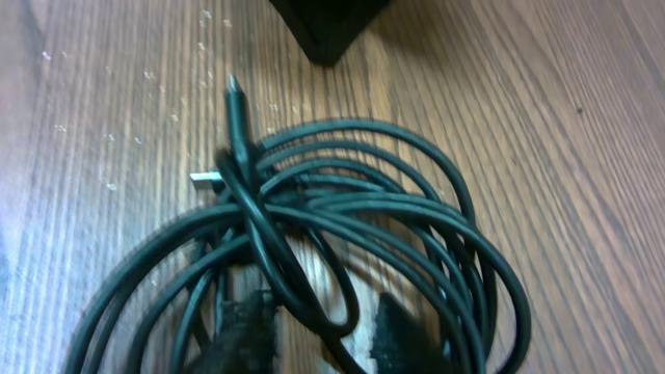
3D distance between point (107, 181) and point (203, 244) ... 4.9 centimetres
point (183, 241) distance from lens ... 12.2 centimetres
depth to point (379, 269) ... 14.7 centimetres
lens-to-point (203, 244) distance ... 12.6 centimetres
